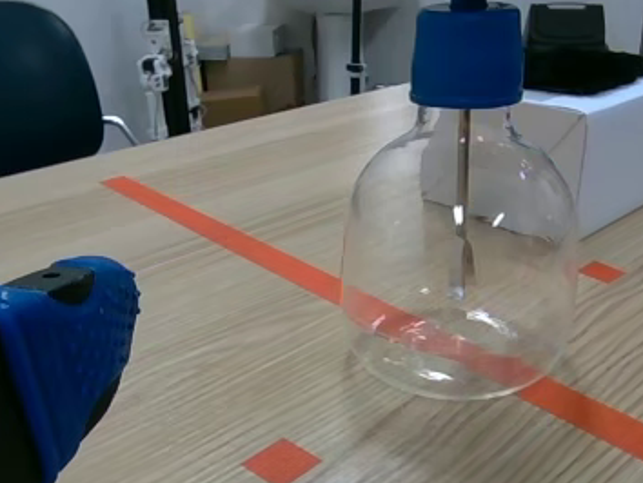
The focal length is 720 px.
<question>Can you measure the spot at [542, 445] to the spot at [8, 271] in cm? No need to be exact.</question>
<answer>30 centimetres</answer>
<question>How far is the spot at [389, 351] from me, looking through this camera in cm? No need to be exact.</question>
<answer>27 centimetres</answer>
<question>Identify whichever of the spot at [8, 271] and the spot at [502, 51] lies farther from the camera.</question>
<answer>the spot at [8, 271]</answer>
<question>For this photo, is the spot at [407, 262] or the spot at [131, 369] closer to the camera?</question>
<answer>the spot at [407, 262]</answer>
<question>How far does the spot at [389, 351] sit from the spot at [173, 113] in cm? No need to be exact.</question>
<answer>187 centimetres</answer>
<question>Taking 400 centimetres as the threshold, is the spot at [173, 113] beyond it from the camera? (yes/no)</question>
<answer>no</answer>
